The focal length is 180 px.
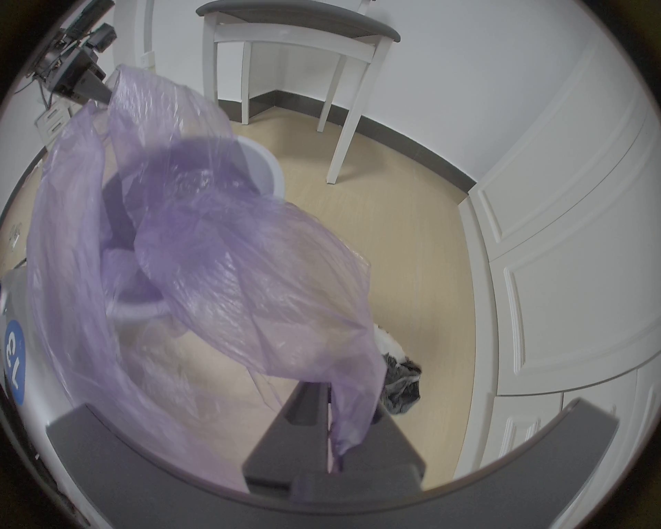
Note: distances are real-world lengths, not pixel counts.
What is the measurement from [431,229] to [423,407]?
54.8cm

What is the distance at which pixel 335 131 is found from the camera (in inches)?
28.55

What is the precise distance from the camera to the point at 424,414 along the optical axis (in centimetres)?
30.4

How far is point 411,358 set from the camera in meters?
0.358

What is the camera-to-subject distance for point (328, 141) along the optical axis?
660mm

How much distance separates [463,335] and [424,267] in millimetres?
238

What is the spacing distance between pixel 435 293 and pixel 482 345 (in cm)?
22.2

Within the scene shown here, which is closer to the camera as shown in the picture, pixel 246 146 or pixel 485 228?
pixel 246 146

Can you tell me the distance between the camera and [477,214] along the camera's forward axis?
1.869 ft

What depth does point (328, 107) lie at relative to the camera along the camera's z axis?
0.585 m

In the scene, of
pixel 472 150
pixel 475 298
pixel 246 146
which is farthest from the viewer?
pixel 472 150

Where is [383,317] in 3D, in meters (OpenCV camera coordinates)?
(0.118, 0.119, 0.385)

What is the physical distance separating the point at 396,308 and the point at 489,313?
32.2cm

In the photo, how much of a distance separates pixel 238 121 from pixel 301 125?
10.95 inches

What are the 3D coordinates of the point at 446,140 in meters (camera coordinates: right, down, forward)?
(0.564, -0.607, 0.666)

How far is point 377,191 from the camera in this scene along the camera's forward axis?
583 mm

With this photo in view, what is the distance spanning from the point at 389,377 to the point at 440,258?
458 millimetres

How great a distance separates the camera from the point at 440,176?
828mm

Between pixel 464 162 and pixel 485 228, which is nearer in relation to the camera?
pixel 485 228

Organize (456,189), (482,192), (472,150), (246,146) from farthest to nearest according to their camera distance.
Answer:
(456,189)
(472,150)
(482,192)
(246,146)

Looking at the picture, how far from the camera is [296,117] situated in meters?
0.709

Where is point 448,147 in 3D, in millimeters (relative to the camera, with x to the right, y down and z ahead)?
(589, -587, 689)

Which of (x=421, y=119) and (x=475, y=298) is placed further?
(x=421, y=119)
